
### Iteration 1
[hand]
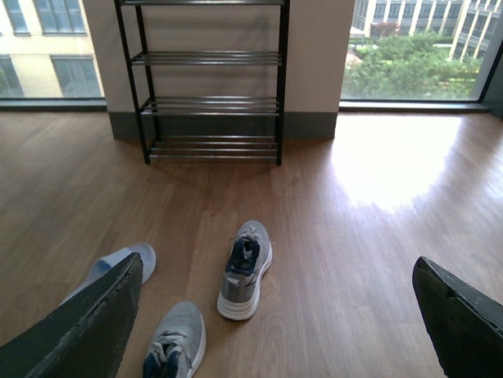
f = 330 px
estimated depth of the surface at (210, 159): 122 cm

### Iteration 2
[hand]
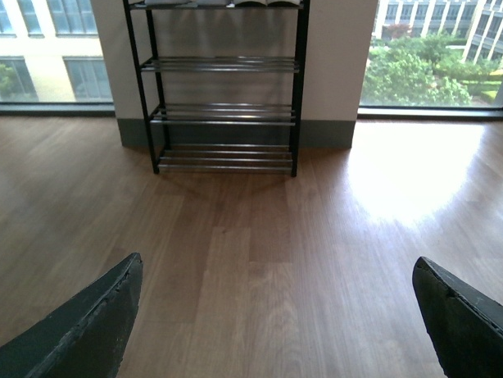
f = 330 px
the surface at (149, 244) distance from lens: 84 cm
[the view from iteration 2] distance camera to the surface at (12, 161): 124 cm
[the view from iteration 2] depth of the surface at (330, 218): 94 cm
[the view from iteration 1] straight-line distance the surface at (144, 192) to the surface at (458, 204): 97 cm
